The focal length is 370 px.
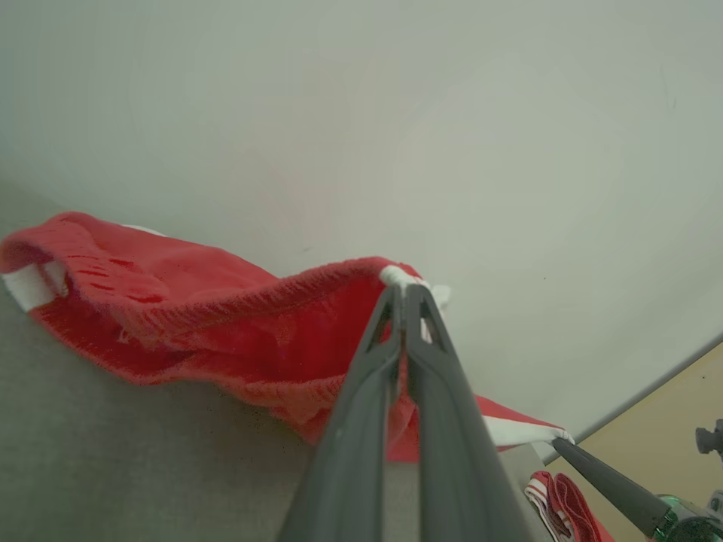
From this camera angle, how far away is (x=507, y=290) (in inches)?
23.97

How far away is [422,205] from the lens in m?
0.479

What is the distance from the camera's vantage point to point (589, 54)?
1.342 ft

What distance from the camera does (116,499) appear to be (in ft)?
0.456

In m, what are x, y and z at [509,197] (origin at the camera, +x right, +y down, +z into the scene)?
(0.213, -0.107, 0.507)

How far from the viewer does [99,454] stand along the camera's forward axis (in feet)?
0.485

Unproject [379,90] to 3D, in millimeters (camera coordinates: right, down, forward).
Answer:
(20, -191, 389)

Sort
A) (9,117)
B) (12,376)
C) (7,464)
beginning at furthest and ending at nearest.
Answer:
(9,117) → (12,376) → (7,464)

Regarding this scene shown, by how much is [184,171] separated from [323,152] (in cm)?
14.2

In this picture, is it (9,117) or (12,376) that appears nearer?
(12,376)

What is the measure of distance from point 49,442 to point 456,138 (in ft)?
1.454

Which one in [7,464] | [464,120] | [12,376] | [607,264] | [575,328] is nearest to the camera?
[7,464]

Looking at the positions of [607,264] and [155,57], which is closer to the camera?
[155,57]

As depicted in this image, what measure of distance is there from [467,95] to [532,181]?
0.168m

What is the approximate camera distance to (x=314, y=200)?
1.439 feet

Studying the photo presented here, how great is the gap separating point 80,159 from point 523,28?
465 millimetres

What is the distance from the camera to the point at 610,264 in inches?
24.91

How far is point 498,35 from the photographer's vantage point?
38.1cm

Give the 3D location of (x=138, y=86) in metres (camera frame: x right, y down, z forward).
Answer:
(-0.194, -0.161, 0.336)

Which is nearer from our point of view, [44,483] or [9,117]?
[44,483]

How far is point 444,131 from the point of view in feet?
1.414

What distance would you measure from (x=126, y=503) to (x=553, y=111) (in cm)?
54.4

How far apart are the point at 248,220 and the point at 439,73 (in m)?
0.267
